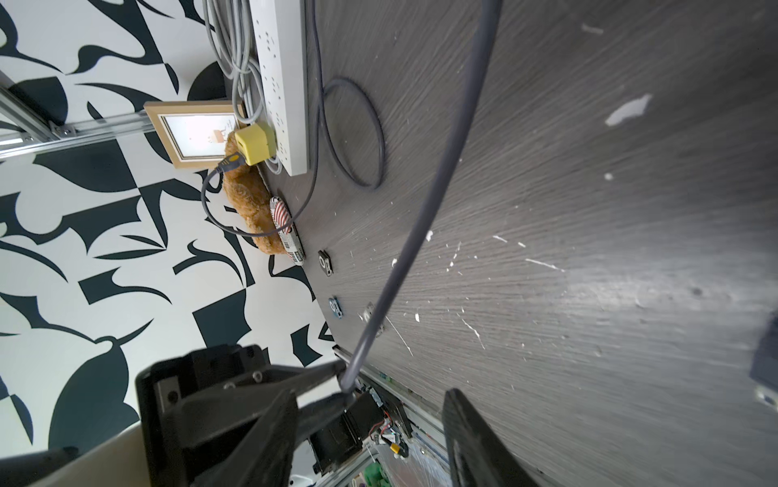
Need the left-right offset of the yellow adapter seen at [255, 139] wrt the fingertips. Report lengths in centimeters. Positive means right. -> -16.2
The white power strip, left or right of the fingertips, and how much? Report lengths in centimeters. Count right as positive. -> -8.7
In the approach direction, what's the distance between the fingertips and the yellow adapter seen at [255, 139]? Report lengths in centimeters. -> 31.9
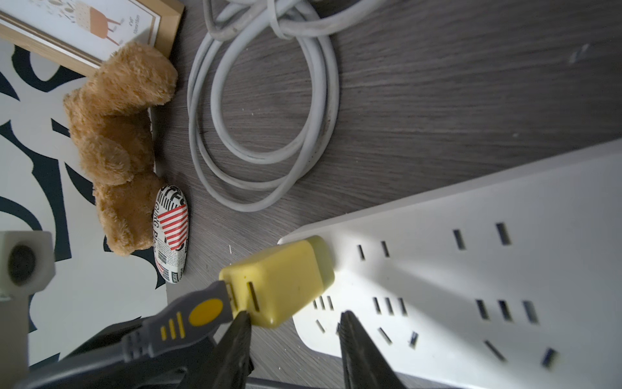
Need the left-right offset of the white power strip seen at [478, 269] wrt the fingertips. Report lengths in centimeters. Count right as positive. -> 6.4
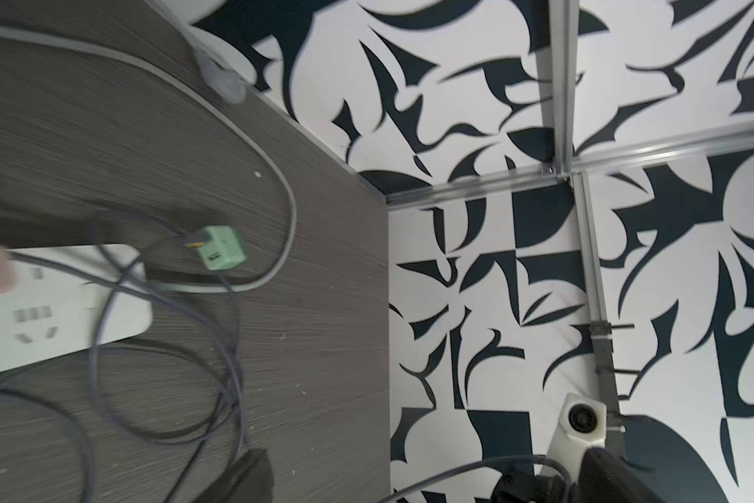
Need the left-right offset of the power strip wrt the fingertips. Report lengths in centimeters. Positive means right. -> -26.1
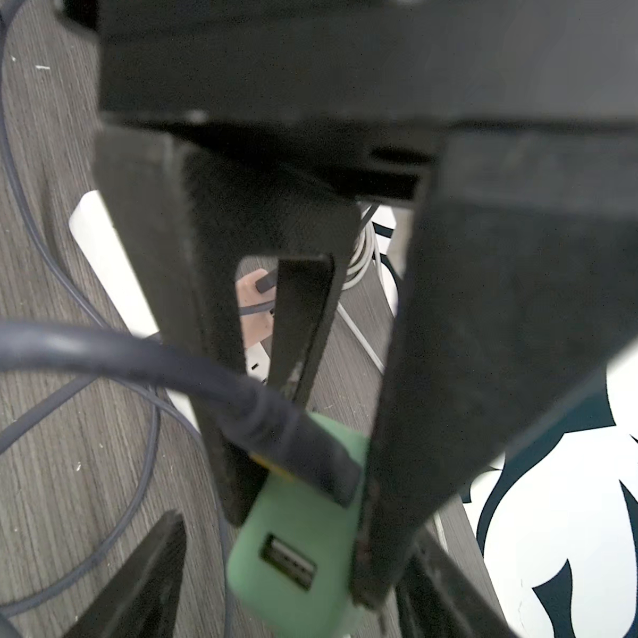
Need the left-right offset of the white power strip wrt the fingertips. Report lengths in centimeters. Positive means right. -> -13.1
